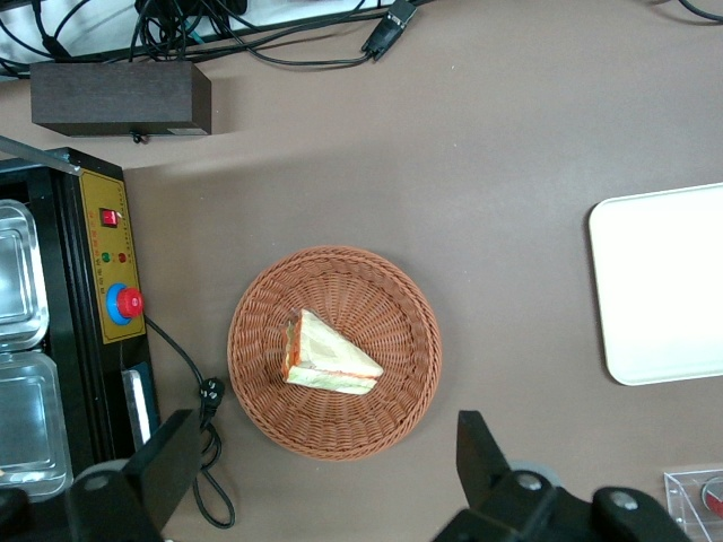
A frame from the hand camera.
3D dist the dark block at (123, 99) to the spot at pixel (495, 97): 52 centimeters
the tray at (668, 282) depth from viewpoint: 61 centimeters
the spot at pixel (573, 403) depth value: 63 centimeters
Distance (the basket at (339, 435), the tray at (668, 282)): 51 centimeters
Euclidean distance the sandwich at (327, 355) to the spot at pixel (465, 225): 27 centimeters
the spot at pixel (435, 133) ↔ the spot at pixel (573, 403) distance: 44 centimeters
